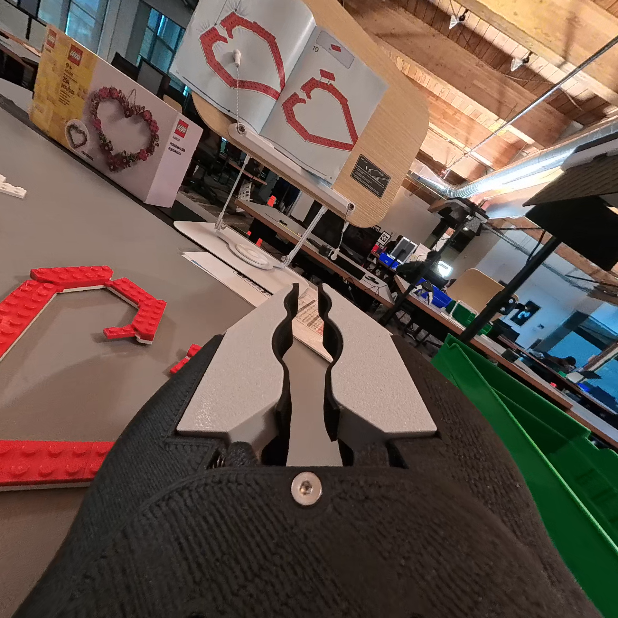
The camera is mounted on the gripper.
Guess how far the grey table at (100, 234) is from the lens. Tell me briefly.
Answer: 10.7 inches, roughly.
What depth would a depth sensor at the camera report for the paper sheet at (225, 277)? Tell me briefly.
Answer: It's roughly 13.8 inches from the lens.
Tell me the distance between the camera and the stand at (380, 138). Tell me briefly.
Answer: It's about 16.7 inches away.
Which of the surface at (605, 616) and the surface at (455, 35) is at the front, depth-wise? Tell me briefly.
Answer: It looks like the surface at (605, 616) is nearer.
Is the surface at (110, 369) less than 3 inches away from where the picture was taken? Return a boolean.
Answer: false
